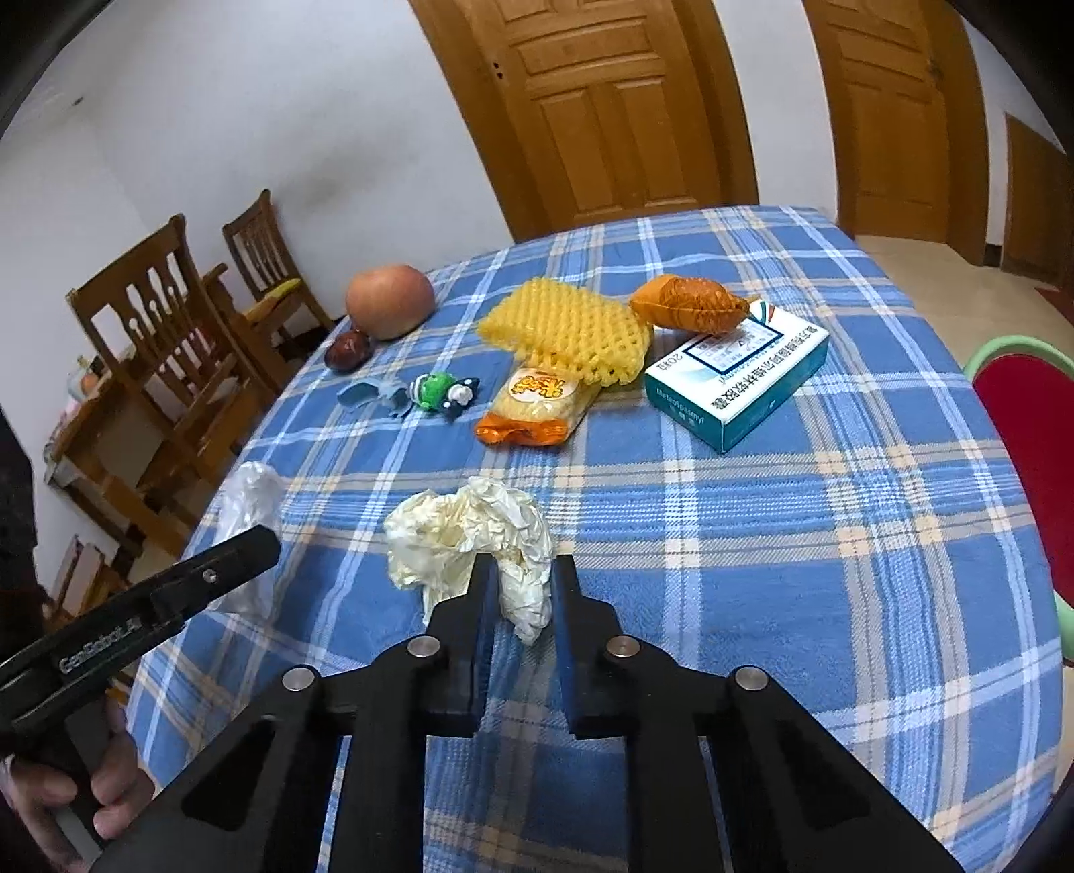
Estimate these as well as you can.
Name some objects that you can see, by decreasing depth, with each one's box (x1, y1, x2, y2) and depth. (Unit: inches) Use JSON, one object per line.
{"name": "wooden chair", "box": [222, 189, 334, 340], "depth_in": 56.4}
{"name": "wooden chair", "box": [202, 263, 293, 396], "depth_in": 45.3}
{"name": "green toy figure", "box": [409, 372, 479, 420], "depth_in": 9.2}
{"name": "yellow foam fruit net", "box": [477, 278, 652, 386], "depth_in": 7.4}
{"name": "packaged snack", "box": [475, 366, 601, 446], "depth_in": 7.3}
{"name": "orange wrapped snack", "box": [629, 275, 751, 336], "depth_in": 6.3}
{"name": "crumpled white paper", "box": [384, 476, 554, 645], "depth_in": 5.2}

